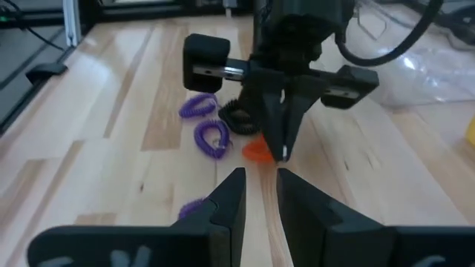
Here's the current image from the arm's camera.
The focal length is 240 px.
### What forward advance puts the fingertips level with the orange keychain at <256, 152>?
Something like 14.5 centimeters.

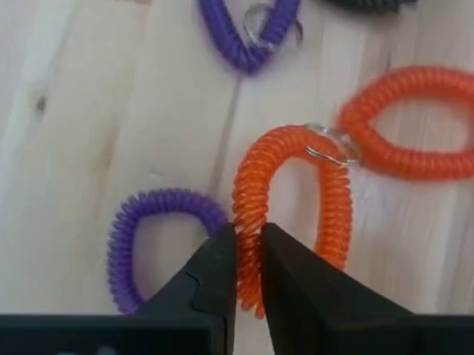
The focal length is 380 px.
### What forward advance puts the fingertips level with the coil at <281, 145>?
Something like 3.0 centimeters.

